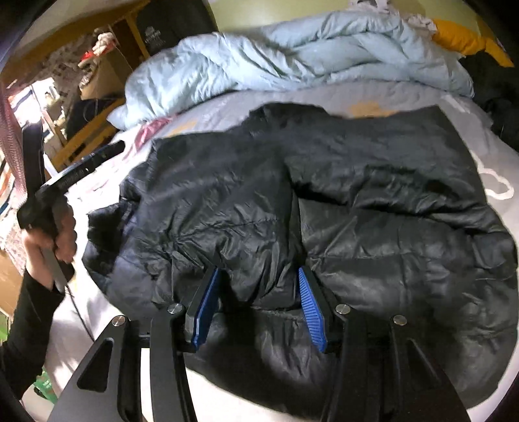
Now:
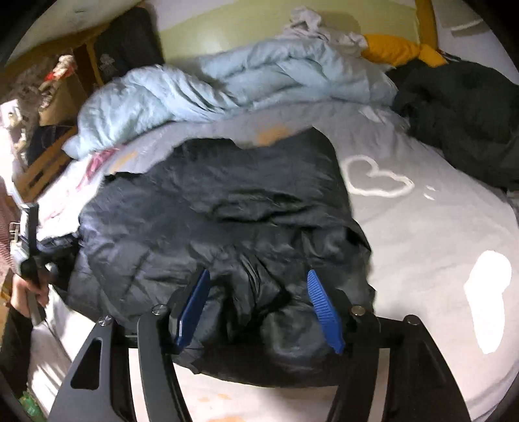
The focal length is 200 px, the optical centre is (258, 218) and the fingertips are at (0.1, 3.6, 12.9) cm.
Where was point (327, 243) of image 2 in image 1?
[496, 252]
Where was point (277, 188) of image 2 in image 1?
[427, 173]
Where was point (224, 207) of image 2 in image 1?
[364, 190]
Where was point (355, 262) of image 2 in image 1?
[512, 276]
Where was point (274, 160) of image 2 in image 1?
[409, 138]
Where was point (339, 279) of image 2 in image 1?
[503, 298]
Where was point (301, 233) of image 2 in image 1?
[467, 238]
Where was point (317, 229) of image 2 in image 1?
[481, 234]
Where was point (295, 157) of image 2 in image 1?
[435, 138]
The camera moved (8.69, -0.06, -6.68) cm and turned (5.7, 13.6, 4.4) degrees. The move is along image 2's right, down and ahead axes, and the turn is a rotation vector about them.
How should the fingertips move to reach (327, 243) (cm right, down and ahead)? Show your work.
Match in image 1: (496, 252)
Lens distortion: too large to triangulate
Depth by eye ≈ 15.7 cm
Right of the camera ≈ 5.7 cm
Down from the camera ≈ 2.1 cm
Offset = (right, down, depth) - fingertips = (5.7, 2.1, 15.7) - (0.1, 3.6, 12.9) = (5.6, -1.5, 2.8) cm
Between the fingers? no
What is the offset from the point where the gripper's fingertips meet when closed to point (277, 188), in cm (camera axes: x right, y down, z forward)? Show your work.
Match in image 1: (427, 173)
Lens distortion: too large to triangulate
Depth by eye ≈ 22.1 cm
Right of the camera = (x - centre x) × depth / focal length = (277 - 258) × 22.1 / 200 = 2.1 cm
Down from the camera = (y - centre y) × depth / focal length = (188 - 218) × 22.1 / 200 = -3.3 cm
Offset = (right, down, depth) - fingertips = (2.1, -3.3, 22.1) - (0.1, 3.6, 12.9) = (2.0, -6.9, 9.2) cm
Between the fingers? no
